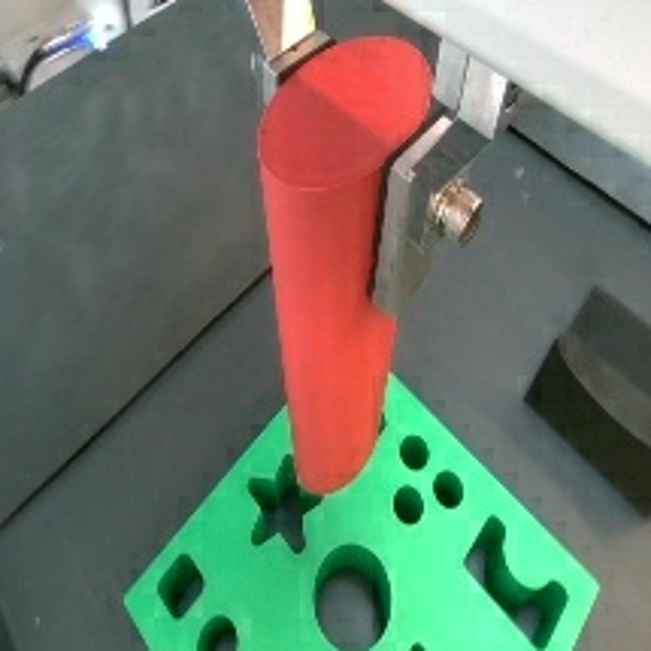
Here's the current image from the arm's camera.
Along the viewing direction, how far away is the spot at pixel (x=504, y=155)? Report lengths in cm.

around 57.9 centimeters

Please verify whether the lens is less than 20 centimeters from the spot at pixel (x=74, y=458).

no

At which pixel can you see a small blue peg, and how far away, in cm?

I can't answer that: there isn't a small blue peg in the photo.

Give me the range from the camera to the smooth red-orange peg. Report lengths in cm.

around 15.1 centimeters

